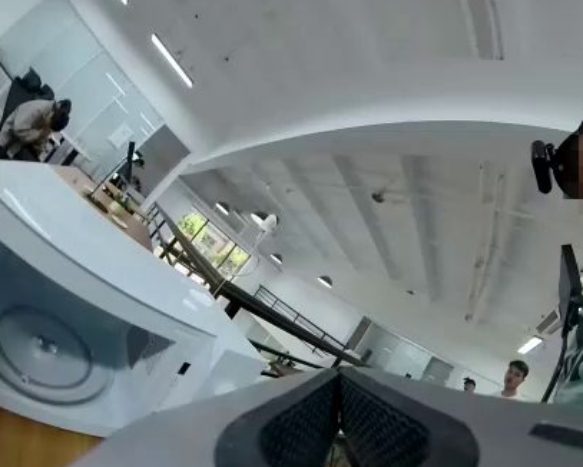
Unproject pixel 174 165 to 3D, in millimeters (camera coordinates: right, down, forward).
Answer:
(-2821, -1648, 5015)

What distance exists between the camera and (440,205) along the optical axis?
9.597 ft

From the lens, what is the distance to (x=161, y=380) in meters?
0.26

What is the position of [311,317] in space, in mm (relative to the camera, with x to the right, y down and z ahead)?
(595, 2698, 6624)

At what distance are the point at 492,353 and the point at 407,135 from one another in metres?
6.06

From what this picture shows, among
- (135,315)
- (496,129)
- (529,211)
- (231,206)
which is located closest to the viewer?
(135,315)

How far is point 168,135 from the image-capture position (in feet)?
15.40

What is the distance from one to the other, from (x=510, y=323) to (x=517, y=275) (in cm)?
189.4

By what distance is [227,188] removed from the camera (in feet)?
23.48

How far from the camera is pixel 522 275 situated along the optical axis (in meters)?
2.24

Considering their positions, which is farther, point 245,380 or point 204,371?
point 245,380

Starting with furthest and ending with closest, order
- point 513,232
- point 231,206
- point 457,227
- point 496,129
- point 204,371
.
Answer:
1. point 231,206
2. point 457,227
3. point 513,232
4. point 496,129
5. point 204,371

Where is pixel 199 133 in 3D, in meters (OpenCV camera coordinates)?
(-2.139, -2.294, 4.821)

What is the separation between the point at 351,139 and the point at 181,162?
15.068 feet

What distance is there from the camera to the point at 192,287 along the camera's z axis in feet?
1.48

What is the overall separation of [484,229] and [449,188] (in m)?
0.79

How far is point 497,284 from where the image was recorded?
281.0 cm

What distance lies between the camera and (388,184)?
3.44 m

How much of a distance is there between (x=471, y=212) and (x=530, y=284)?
1.69 metres

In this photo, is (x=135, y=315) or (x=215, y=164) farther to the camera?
(x=215, y=164)

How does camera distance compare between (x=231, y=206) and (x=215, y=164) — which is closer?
(x=215, y=164)

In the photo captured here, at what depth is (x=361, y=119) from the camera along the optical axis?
51.00 inches

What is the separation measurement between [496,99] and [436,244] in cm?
352.8
